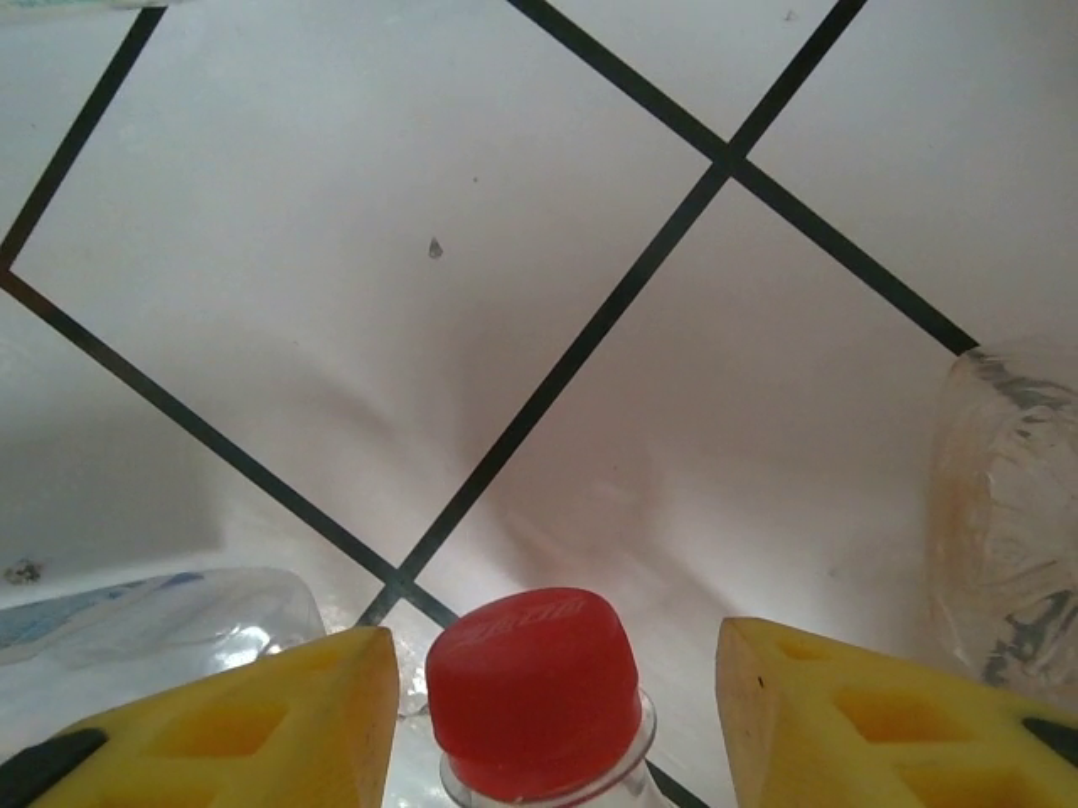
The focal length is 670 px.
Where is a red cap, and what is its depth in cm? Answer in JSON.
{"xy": [534, 682], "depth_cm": 8.5}
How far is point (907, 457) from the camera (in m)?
0.120
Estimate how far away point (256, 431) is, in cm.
12.9
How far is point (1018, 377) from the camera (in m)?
0.116
